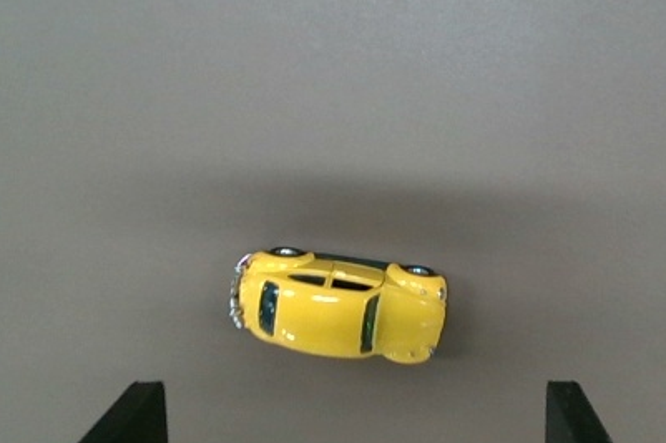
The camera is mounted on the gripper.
Are my finger tips less than 18 centimetres off from the yellow beetle car at (321, 304)? Reply YES or NO. YES
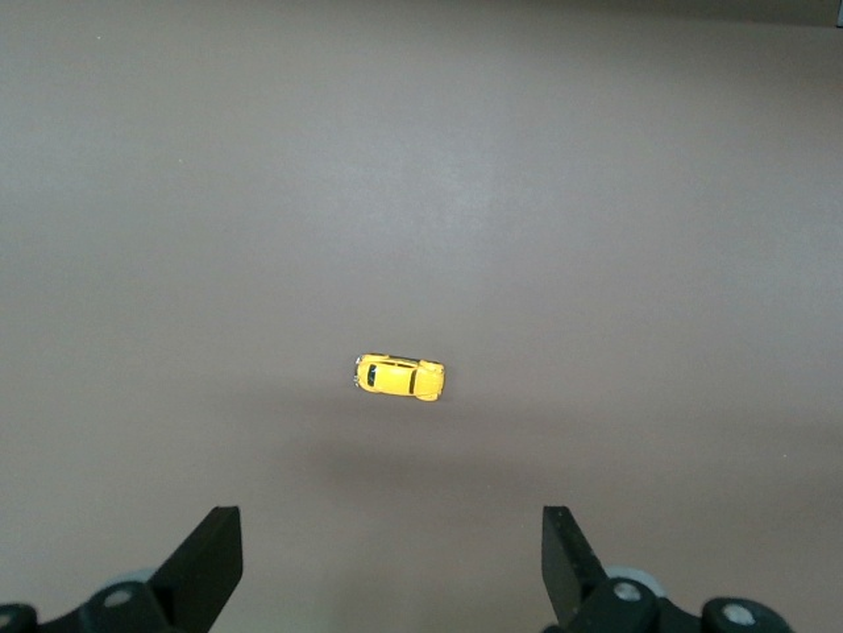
Are my finger tips less than 60 centimetres off from the yellow beetle car at (382, 372)? Reply YES or NO. YES
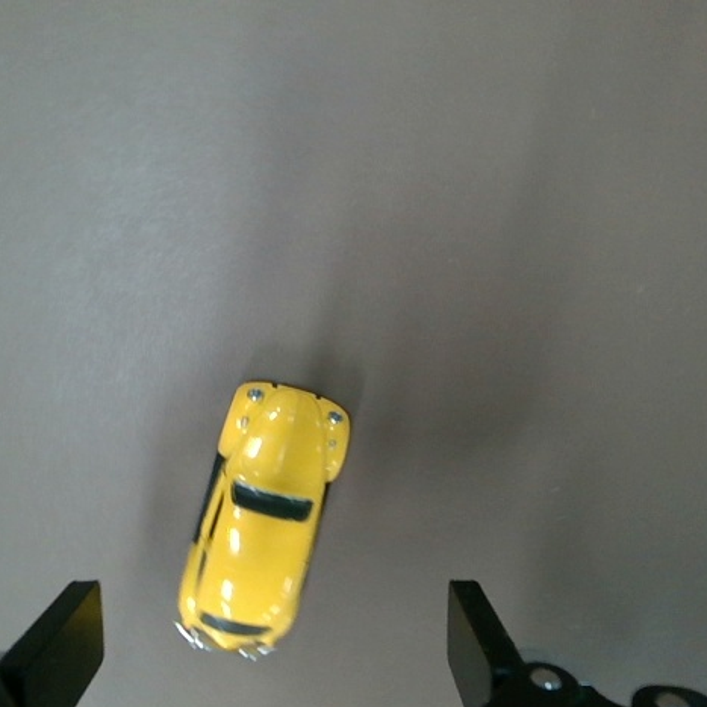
Are my finger tips less than 3 centimetres off from the yellow beetle car at (283, 442)? Reply YES or NO. NO
